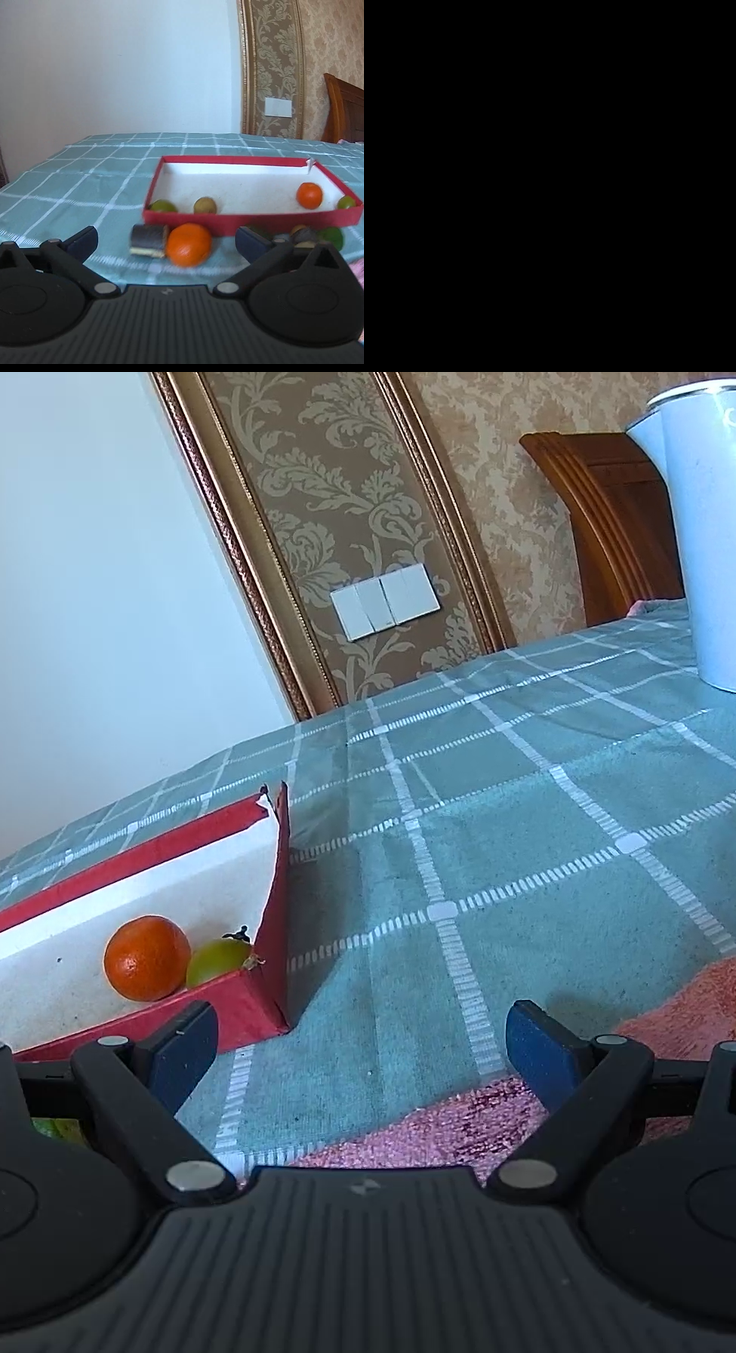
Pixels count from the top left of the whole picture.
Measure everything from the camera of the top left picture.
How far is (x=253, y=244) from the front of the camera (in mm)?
112

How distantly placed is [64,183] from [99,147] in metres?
0.238

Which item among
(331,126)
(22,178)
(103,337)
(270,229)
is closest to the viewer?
(103,337)

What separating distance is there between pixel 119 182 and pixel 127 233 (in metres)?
0.147

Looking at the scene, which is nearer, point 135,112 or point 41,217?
point 41,217

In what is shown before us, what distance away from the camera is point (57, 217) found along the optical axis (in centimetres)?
25.0

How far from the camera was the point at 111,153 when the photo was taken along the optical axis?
0.510 m

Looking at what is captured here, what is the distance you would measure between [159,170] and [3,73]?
96.9 cm

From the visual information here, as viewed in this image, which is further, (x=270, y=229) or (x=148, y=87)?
(x=148, y=87)

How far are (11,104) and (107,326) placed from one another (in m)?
1.079

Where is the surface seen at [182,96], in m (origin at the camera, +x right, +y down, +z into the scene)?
(0.008, -0.377, 0.866)

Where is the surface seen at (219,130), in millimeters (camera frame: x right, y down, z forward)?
(178, -243, 960)

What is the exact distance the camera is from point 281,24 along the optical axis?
2.361 feet

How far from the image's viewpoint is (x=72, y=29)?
632 millimetres

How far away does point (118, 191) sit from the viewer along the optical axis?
0.326 m

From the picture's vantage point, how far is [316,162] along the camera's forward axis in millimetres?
359

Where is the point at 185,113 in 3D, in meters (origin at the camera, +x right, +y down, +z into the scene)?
(0.019, -0.305, 0.899)

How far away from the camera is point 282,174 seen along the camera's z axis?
37.7 centimetres

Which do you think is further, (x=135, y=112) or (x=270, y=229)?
(x=135, y=112)

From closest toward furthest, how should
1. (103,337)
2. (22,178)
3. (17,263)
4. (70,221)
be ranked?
(103,337)
(17,263)
(70,221)
(22,178)

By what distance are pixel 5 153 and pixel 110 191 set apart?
2.895 ft

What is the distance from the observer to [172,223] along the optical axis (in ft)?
0.705

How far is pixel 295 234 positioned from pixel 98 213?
0.245m
